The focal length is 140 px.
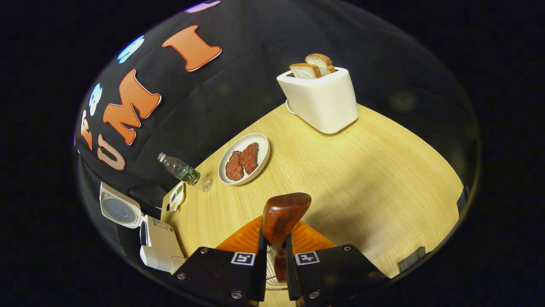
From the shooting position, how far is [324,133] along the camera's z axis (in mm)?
325

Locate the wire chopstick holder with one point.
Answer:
(272, 273)

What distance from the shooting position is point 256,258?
6.3 cm

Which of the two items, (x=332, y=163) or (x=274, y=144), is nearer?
(x=332, y=163)

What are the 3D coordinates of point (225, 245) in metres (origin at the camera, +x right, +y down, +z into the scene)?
(-0.037, 0.076, 0.078)

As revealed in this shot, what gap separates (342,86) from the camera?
7.94 inches

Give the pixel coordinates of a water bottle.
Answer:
[181,170]

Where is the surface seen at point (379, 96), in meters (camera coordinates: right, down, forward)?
(0.499, -0.325, 0.439)

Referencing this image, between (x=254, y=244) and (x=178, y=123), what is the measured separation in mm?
599

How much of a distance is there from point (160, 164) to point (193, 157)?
0.735 feet

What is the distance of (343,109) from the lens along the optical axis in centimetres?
24.3

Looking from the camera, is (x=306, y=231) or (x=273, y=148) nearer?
(x=306, y=231)

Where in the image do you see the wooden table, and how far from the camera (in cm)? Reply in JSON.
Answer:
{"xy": [362, 170], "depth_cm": 21.8}

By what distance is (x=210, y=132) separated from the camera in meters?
0.555

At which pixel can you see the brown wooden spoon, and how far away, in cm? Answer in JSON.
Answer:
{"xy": [282, 219], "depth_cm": 8.5}

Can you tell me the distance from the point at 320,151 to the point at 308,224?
18.1 centimetres

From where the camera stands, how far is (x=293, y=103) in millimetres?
350

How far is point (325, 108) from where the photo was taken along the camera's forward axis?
0.238 metres

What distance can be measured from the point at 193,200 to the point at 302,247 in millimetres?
517

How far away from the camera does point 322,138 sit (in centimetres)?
31.9

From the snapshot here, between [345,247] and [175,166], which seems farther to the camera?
[175,166]
